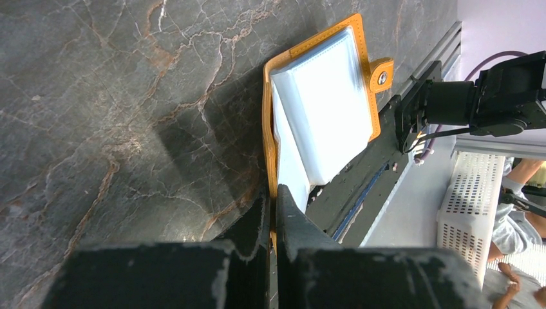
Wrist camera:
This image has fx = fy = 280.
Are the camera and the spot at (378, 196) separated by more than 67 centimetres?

No

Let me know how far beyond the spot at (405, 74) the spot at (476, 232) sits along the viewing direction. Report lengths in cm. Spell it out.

Twenty-one centimetres

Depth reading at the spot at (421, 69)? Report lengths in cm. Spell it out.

Forty-two centimetres

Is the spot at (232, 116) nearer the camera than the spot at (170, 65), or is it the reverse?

The spot at (170, 65)

